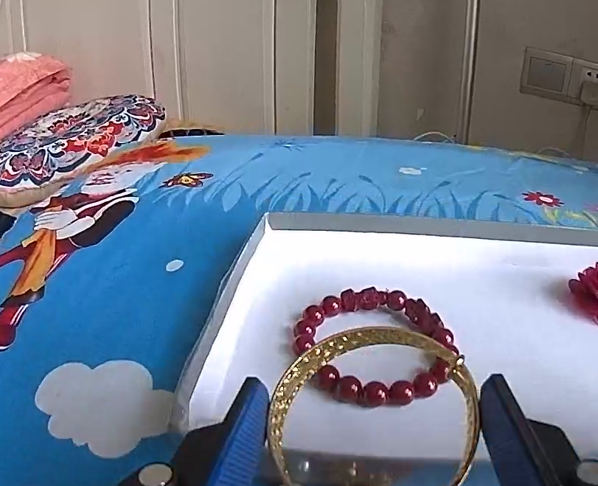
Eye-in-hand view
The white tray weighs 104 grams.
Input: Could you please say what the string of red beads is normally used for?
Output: It is normally worn around the wrist as jewellery.
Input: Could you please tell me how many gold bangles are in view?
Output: There is one gold bangle in view.
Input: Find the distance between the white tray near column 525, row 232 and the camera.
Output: 273 mm
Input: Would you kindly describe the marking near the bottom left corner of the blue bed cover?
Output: It has a white cloud shape printed on it there.
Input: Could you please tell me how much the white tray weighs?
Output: 104 grams
